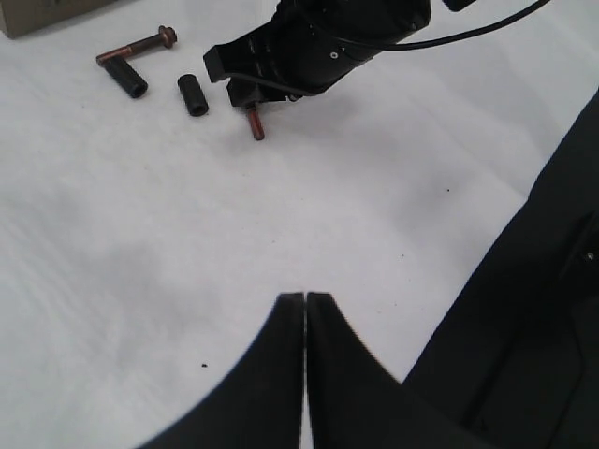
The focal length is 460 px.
- camera depth of the spot at pixel (26,197) (millimetres): 338
- range to the spot at pixel (310,164) (millimetres): 444
- camera range to the spot at pixel (212,308) (millimetres): 349
- direct distance the spot at pixel (221,100)–the spot at pixel (212,308) (millimetres): 200
- which farther the spot at pixel (221,100) or the spot at pixel (54,329): spot at pixel (221,100)
